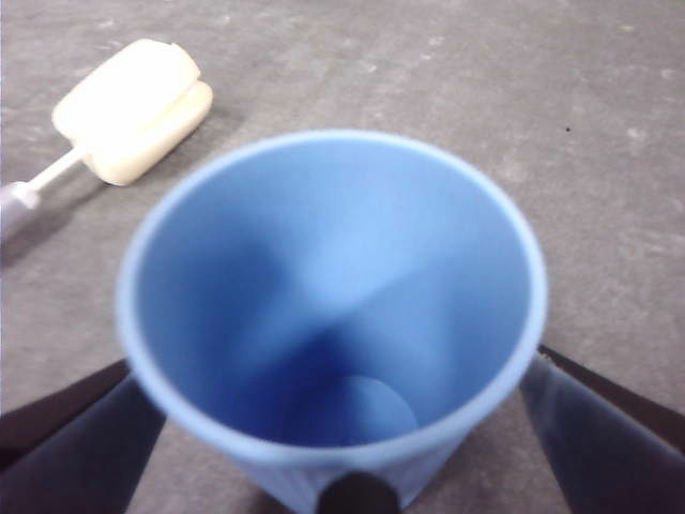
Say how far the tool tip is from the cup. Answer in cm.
2.8 cm.
